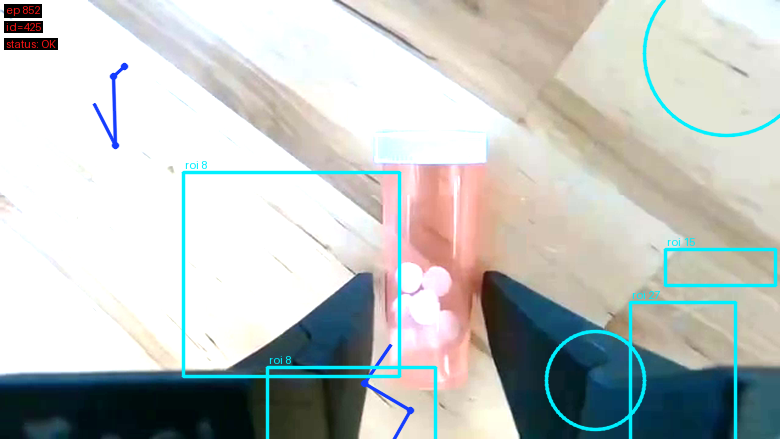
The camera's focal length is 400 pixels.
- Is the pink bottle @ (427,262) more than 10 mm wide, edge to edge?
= Yes
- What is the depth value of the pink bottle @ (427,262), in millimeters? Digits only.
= 100
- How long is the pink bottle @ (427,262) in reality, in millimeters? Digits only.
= 66
